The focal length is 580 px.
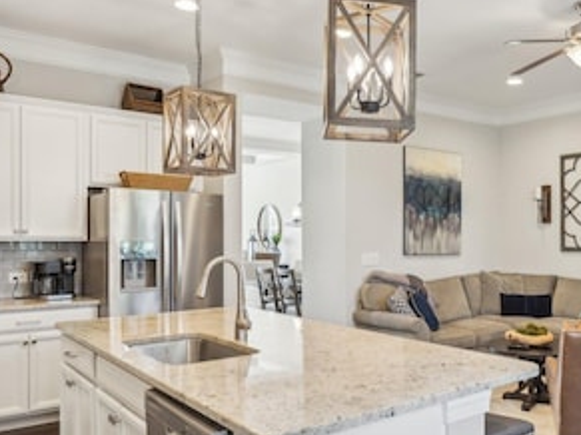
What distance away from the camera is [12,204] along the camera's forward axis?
15.7 ft

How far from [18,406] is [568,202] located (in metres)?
5.34

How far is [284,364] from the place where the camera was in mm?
2189

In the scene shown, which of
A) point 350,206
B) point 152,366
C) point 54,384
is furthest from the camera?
point 350,206

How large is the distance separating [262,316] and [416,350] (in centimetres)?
140

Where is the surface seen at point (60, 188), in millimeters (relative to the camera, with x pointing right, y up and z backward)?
(-1640, 202, -4920)

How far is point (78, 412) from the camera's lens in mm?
3095

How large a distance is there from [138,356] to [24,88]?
330 cm

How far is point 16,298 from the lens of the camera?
503cm

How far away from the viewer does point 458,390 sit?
1686 mm

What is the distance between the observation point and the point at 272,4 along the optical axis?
4.07 meters

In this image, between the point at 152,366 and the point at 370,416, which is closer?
the point at 370,416

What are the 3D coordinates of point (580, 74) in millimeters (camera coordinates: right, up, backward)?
(2782, 1389, -5235)

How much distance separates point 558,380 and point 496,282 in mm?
3431

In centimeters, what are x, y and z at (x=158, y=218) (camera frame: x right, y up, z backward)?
(-95, -2, -484)

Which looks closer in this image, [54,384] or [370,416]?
[370,416]

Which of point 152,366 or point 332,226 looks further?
point 332,226

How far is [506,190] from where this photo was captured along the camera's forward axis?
688 centimetres

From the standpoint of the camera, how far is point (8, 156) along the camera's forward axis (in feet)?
15.6

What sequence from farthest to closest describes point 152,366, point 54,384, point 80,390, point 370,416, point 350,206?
point 350,206
point 54,384
point 80,390
point 152,366
point 370,416

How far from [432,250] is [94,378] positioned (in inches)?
166

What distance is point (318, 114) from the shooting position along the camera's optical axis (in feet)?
18.6

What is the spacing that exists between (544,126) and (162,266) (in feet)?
14.5
